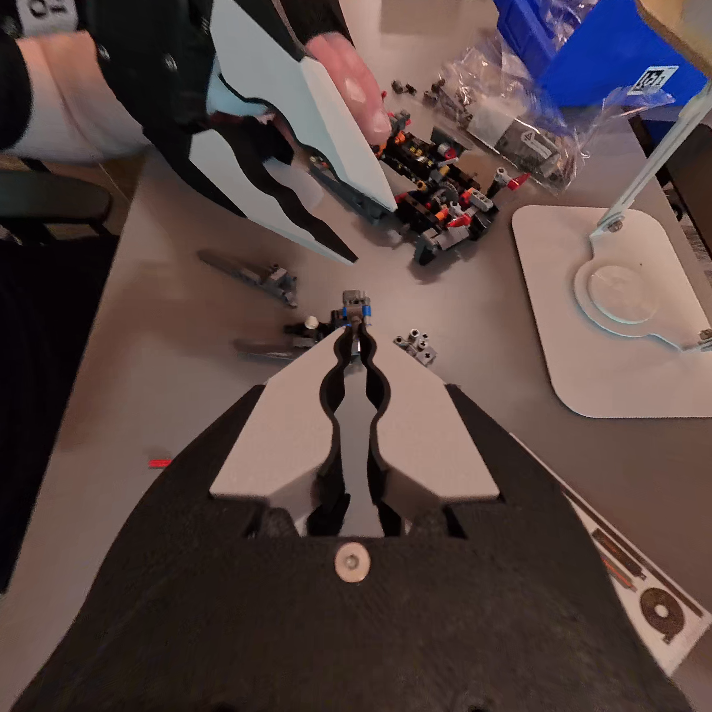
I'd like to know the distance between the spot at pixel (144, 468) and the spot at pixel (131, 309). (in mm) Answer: 133 mm
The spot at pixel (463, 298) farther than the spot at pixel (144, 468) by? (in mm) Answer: 68 mm
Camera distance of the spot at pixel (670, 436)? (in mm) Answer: 245 mm
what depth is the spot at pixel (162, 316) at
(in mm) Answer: 255 mm
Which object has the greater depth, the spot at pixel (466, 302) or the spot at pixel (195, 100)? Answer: The spot at pixel (466, 302)
